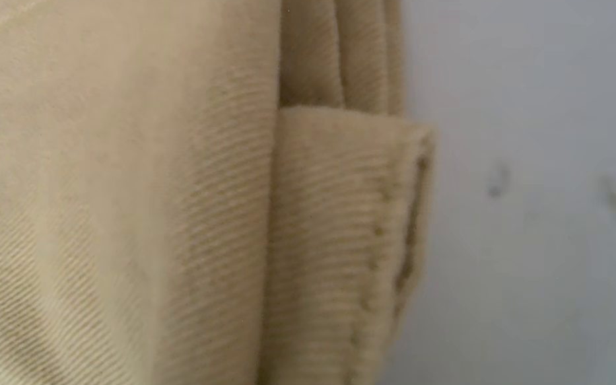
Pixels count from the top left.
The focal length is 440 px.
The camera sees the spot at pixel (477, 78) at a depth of 9.4 cm.
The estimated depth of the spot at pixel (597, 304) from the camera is 8.6 cm.
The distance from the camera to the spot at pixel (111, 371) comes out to 9.4 cm.
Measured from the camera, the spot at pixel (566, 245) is 8.8 cm away.
